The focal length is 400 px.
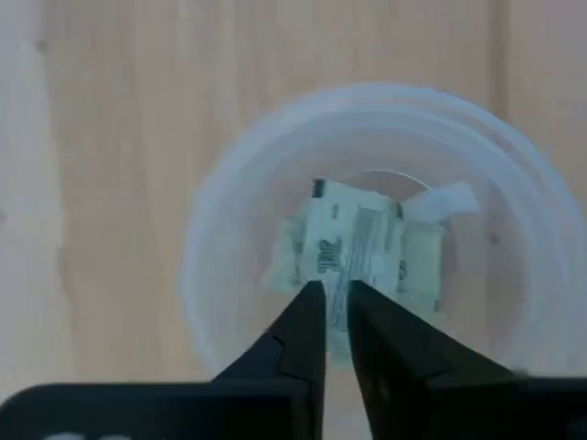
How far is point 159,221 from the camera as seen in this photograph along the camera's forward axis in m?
0.179

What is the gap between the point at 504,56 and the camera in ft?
0.454

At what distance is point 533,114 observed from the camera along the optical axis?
0.454 ft

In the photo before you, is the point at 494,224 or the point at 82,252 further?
the point at 82,252

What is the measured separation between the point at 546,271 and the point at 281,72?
0.125 m

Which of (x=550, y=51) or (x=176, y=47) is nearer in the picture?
(x=550, y=51)

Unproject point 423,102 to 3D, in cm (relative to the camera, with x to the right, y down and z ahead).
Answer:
(4.8, -4.3, 14.6)

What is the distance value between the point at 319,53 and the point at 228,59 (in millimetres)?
38

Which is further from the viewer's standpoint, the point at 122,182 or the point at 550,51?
the point at 122,182

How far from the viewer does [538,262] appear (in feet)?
0.469

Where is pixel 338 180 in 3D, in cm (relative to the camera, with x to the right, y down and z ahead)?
(1.7, -1.6, 15.6)

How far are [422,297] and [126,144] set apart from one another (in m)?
0.140

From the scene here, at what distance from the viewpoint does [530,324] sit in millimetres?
146

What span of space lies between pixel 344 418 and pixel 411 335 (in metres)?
0.114

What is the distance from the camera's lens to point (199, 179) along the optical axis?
0.563ft

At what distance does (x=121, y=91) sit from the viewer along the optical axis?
17.5 centimetres

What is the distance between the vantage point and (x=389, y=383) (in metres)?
0.071

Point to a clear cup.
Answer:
(207, 256)
